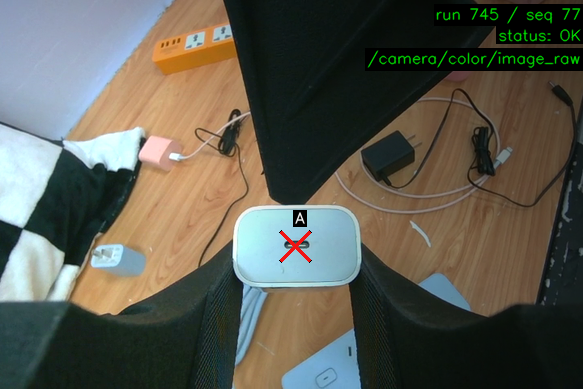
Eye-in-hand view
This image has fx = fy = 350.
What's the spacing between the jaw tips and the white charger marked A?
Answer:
~35 mm.
